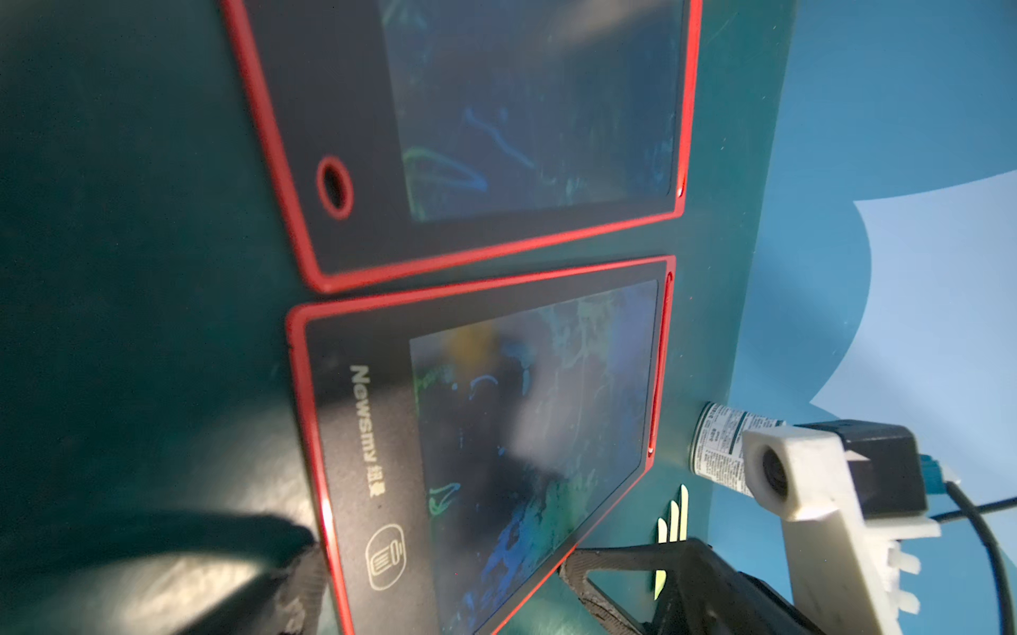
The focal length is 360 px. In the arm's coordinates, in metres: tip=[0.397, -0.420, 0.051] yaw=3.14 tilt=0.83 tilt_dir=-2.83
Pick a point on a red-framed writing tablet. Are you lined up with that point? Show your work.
Red-framed writing tablet: pixel (483, 440)
Going straight down, the gripper lands at: (431, 488)
Gap right in the picture ≈ 0.023 m
Gap up in the picture ≈ 0.008 m
Picture right, in the arm's axes = (cos(yaw), sin(yaw)) = (cos(3.14), sin(3.14)) = (-1.000, 0.002)
Picture up, in the arm's axes = (-sin(yaw), cos(yaw)) = (-0.002, -1.000)
Move = gap right × picture right + gap up × picture up = 0.023 × (-1.000, 0.002) + 0.008 × (-0.002, -1.000) = (-0.023, -0.008) m
Goal = tip + move = (0.397, -0.420) + (-0.023, -0.008) = (0.374, -0.428) m
Distance to move = √((-0.023)² + (-0.008)²) = 0.024 m
Lined up (within 0.02 m)? 0.024 ≥ 0.02, so no
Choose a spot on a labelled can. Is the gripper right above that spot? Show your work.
Labelled can: pixel (715, 445)
Going straight down, the gripper lands at: (431, 488)
Gap right in the picture ≈ 0.284 m
Gap up in the picture ≈ -0.091 m (measured in the arm's xy plane; from this camera angle, the point appears above the landing spot)
Picture right, in the arm's axes = (cos(yaw), sin(yaw)) = (cos(3.14), sin(3.14)) = (-1.000, 0.002)
Picture up, in the arm's axes = (-sin(yaw), cos(yaw)) = (-0.002, -1.000)
Move = gap right × picture right + gap up × picture up = 0.284 × (-1.000, 0.002) + (-0.091) × (-0.002, -1.000) = (-0.284, 0.092) m
Goal = tip + move = (0.397, -0.420) + (-0.284, 0.092) = (0.113, -0.328) m
Distance to move = √((-0.284)² + 0.092²) = 0.299 m
Lined up (within 0.02 m)? 0.299 ≥ 0.02, so no
